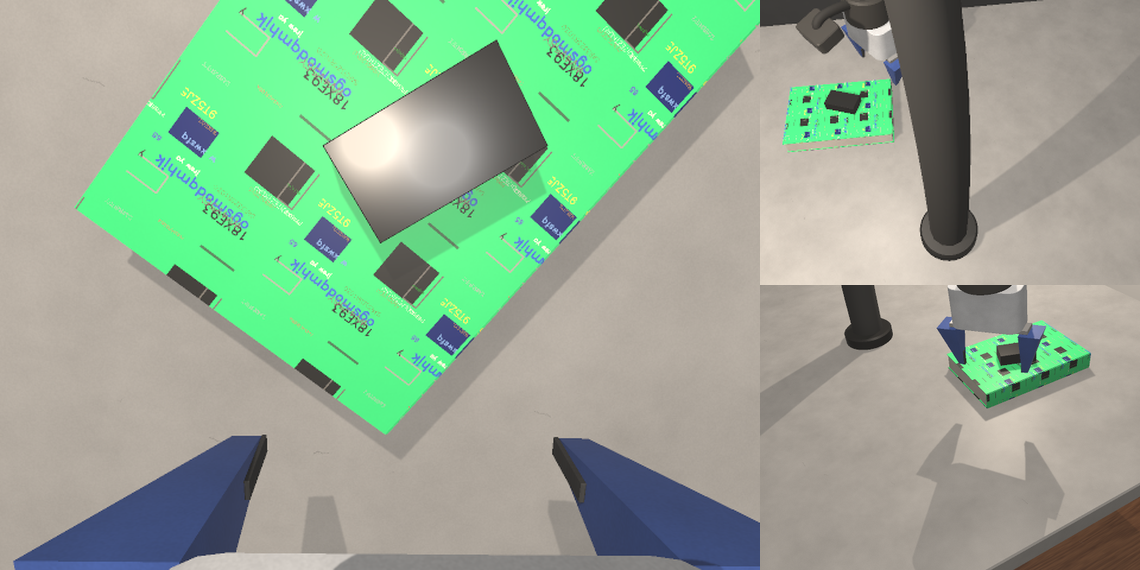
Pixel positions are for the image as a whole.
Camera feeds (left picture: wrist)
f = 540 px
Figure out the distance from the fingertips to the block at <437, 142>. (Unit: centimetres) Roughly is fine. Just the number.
9
